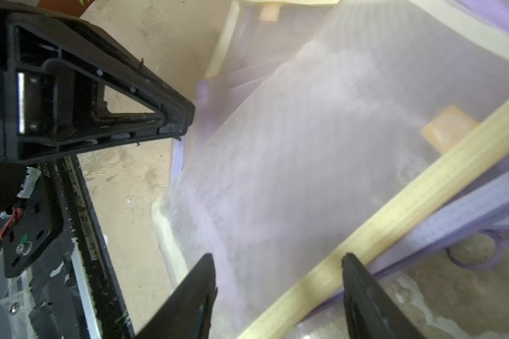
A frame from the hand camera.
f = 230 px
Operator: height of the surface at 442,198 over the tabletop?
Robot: 3.2 cm
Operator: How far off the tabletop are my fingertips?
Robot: 6.3 cm
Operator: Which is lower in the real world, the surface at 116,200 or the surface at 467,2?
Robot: the surface at 116,200
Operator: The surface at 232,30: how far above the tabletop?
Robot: 1.6 cm
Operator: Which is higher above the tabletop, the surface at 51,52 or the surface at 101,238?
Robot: the surface at 51,52
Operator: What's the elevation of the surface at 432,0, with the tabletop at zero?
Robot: 3.5 cm
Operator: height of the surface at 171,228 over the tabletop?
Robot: 2.3 cm
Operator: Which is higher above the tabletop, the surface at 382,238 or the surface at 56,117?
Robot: the surface at 56,117
